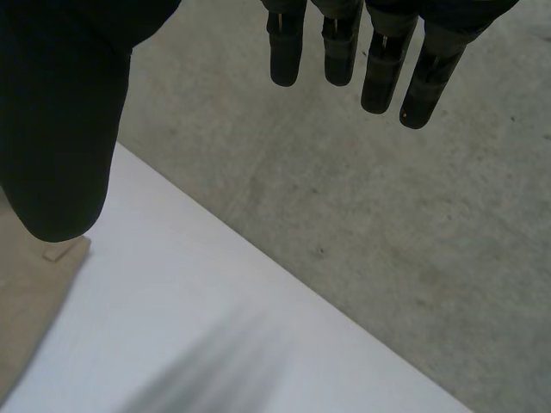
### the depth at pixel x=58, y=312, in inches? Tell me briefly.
Relative to the camera, pixel x=58, y=312 sits at a depth of 13.1 in.

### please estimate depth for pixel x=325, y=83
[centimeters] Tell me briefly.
Pixel x=325, y=83 lies at roughly 63.9 cm from the camera.

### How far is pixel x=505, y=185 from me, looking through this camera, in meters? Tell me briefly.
Along the camera's viewing axis, pixel x=505, y=185 is 0.553 m out.

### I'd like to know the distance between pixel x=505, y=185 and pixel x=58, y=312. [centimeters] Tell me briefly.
As the crow flies, pixel x=505, y=185 to pixel x=58, y=312 is 65.0 cm.

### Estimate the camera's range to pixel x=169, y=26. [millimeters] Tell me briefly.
The z-distance from the camera to pixel x=169, y=26 is 738 mm.

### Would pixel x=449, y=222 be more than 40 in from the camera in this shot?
no

